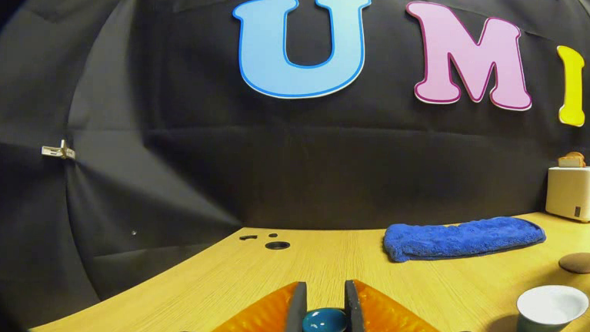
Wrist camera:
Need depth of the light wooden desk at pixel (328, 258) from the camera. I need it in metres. Somewhere near 0.43 metres.
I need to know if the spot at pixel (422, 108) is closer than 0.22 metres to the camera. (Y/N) N.
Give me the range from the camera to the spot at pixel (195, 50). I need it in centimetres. 53 centimetres.
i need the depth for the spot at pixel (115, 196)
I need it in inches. Roughly 18 inches.
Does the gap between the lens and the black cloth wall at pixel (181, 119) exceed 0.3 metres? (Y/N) Y.
